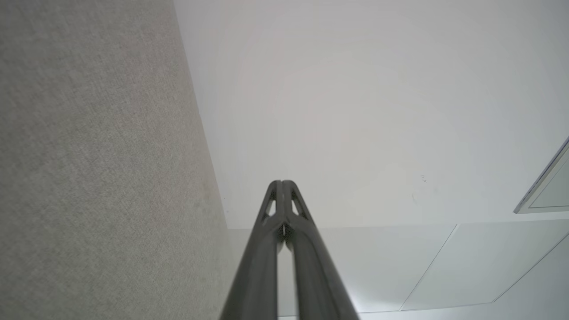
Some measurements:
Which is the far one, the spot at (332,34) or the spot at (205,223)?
The spot at (332,34).

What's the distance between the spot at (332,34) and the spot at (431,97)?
27.8 cm.

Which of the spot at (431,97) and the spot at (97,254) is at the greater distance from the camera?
The spot at (431,97).

